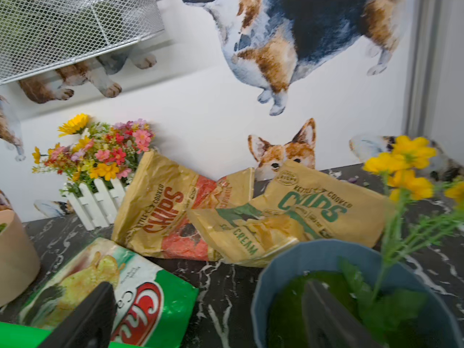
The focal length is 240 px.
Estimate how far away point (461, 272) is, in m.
0.30
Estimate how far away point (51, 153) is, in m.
0.53
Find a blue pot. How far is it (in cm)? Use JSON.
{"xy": [315, 255], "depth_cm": 24.5}
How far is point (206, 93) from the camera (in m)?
0.52
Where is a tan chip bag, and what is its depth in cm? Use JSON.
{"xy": [153, 228], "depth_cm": 49.4}
